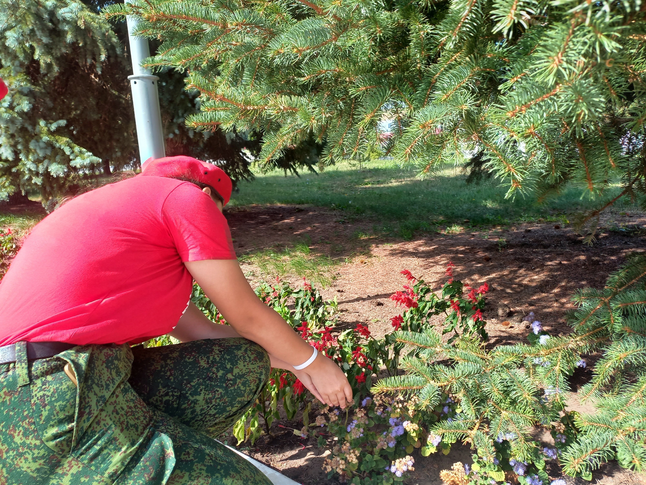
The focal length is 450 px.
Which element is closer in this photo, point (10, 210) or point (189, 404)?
point (189, 404)

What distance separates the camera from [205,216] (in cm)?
125

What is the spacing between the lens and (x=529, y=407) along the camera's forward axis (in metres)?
1.50

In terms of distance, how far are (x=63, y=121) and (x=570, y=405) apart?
4988mm

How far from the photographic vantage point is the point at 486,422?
1.68m

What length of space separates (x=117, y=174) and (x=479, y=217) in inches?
210

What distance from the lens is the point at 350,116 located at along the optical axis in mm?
1681

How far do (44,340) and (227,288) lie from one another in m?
0.46

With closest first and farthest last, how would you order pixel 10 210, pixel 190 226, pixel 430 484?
pixel 190 226 → pixel 430 484 → pixel 10 210

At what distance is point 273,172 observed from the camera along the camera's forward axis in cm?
1327

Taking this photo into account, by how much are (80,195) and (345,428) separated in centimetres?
127

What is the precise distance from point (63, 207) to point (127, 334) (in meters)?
0.41

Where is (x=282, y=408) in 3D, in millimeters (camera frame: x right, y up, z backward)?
(-210, -855, -2330)

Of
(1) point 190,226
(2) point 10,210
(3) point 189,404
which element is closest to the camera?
(1) point 190,226

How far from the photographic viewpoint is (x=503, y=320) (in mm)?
2932

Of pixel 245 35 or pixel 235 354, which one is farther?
pixel 245 35

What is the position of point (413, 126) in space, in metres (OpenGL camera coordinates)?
(0.25, 0.32, -1.26)

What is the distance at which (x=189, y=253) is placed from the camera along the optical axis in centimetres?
124

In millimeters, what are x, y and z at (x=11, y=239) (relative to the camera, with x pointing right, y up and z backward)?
(-3151, 35, -4582)

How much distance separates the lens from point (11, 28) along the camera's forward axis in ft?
14.0

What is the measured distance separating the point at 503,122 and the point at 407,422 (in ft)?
3.63

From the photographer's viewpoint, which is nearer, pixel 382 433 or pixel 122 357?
pixel 122 357

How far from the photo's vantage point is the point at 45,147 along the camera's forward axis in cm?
456
